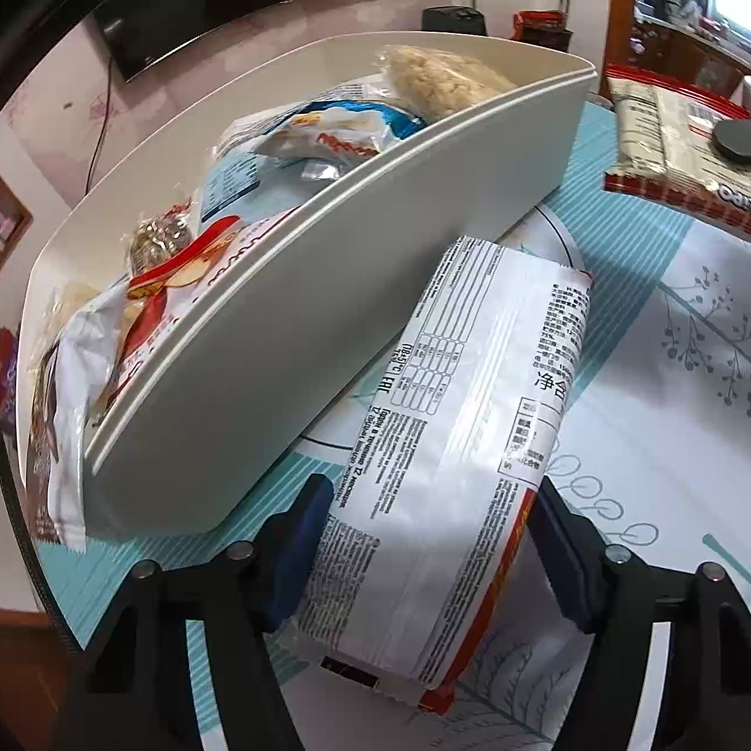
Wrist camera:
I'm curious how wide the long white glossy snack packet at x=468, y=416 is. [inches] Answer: 2.1 inches
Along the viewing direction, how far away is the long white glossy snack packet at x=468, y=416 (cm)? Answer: 10.2 centimeters
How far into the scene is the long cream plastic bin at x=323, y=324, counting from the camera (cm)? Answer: 10.7 centimeters
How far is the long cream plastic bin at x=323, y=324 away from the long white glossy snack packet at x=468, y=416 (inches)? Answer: 2.1 inches
